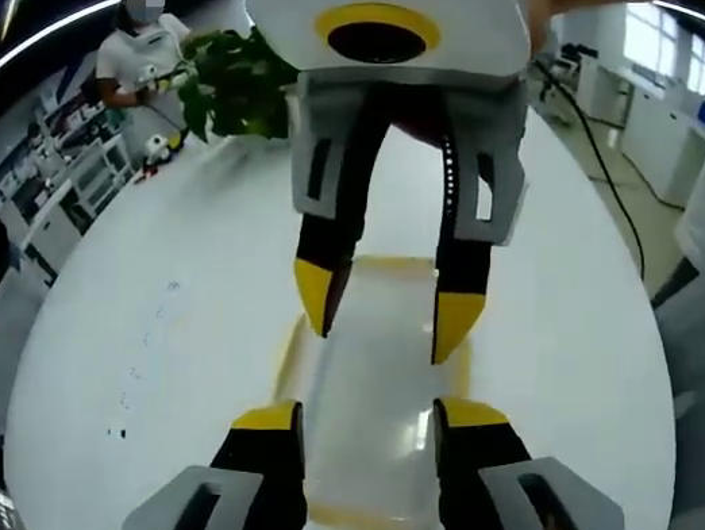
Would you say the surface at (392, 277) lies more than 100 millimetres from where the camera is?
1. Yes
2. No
1
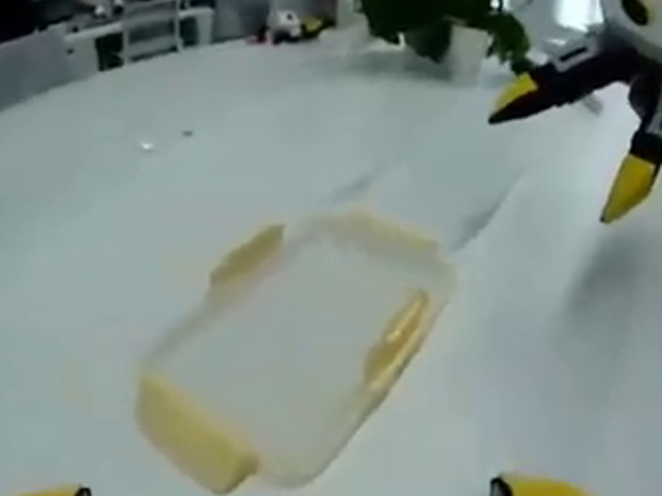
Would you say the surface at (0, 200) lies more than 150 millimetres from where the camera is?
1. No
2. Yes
2
